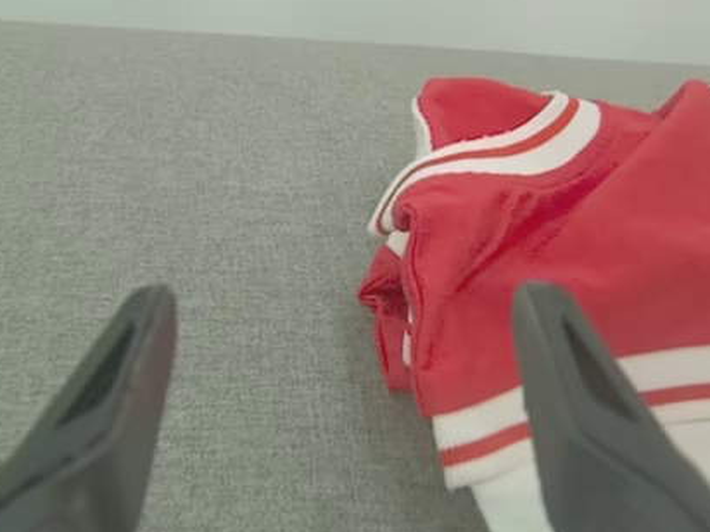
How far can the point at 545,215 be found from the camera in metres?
0.220

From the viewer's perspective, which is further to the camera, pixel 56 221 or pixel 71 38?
pixel 71 38

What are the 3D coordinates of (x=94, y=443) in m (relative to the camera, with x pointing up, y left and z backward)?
(-0.017, 0.025, -0.081)

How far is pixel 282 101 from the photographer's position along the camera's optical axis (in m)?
0.373

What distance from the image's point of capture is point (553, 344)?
3.67 inches

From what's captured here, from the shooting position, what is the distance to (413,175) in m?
0.208

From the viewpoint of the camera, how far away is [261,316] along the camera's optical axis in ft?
0.817

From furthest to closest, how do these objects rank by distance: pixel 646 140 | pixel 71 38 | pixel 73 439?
1. pixel 71 38
2. pixel 646 140
3. pixel 73 439

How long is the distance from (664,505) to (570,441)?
0.011 meters

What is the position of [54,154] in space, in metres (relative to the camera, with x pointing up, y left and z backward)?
(0.042, 0.112, -0.310)

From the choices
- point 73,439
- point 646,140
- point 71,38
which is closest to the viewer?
point 73,439

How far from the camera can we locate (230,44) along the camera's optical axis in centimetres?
43.3

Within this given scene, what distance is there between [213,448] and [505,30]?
53.5 cm

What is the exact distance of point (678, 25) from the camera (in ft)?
2.233

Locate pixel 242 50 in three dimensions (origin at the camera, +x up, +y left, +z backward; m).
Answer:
(0.109, 0.057, -0.425)

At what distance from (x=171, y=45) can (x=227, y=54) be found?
29 millimetres

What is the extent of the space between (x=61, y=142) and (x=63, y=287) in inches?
3.63

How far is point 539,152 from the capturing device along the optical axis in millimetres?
232

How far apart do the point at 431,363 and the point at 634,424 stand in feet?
0.324

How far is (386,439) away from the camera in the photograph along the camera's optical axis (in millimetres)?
218

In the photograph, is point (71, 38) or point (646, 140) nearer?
point (646, 140)

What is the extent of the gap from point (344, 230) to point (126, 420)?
0.206 metres

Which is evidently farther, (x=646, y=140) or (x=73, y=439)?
(x=646, y=140)
